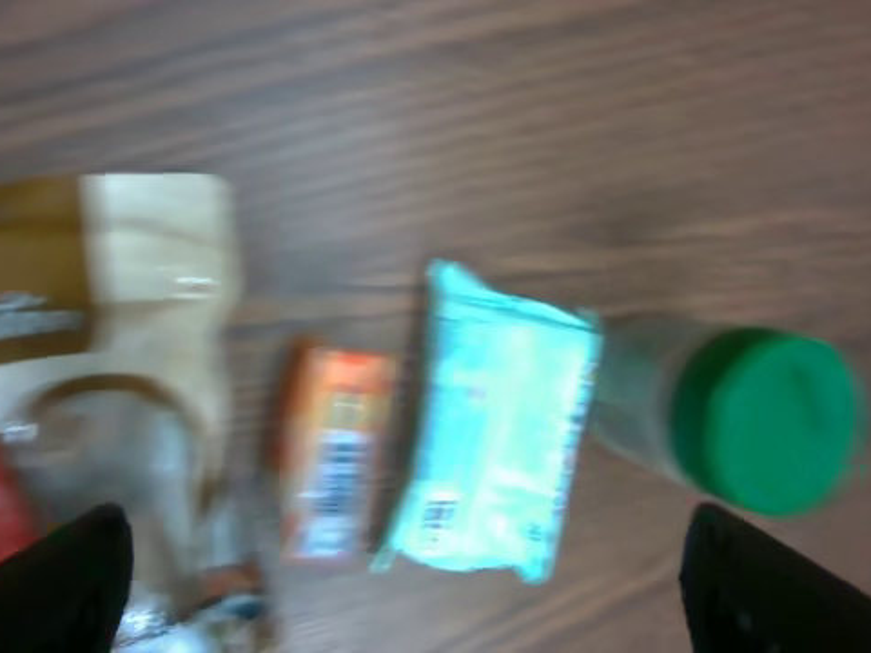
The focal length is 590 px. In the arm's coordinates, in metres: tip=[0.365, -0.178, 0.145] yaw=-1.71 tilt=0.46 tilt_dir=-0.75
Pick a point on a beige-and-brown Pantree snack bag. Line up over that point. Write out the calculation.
Beige-and-brown Pantree snack bag: pixel (58, 278)
Going straight down, the gripper lands at: (309, 406)
Offset right in the picture ≈ -0.079 m
Offset up in the picture ≈ 0.040 m
Picture right, in the arm's axes = (cos(yaw), sin(yaw)) = (cos(-1.71), sin(-1.71)) = (-0.139, -0.990)
Picture up, in the arm's axes = (-sin(yaw), cos(yaw)) = (0.990, -0.139)
Move = offset right × picture right + offset up × picture up = -0.079 × (-0.139, -0.990) + 0.040 × (0.990, -0.139) = (0.051, 0.073) m
Target = tip + move = (0.365, -0.178) + (0.051, 0.073) = (0.416, -0.105) m
Distance to move = √(0.051² + 0.073²) = 0.089 m
Lined up before the move (within 0.02 m)? 0.089 ≥ 0.02, so no
